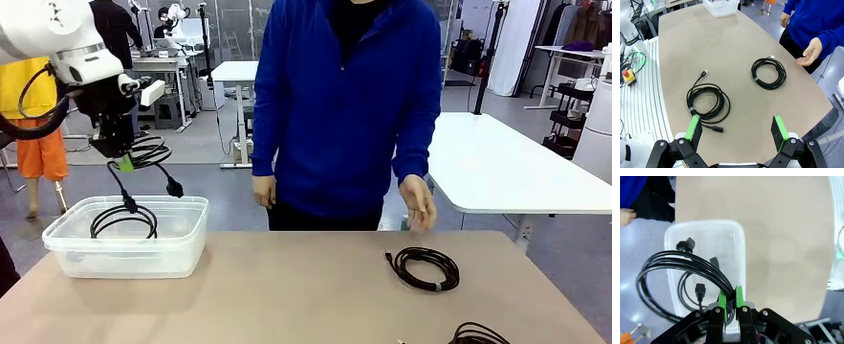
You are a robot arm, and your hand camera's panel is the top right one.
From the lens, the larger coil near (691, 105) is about 0.400 meters away.
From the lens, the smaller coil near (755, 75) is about 0.471 meters away.
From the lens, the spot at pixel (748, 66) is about 0.514 meters away.
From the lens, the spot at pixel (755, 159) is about 0.321 meters away.
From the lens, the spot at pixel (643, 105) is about 0.562 meters away.
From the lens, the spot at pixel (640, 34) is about 1.678 meters away.
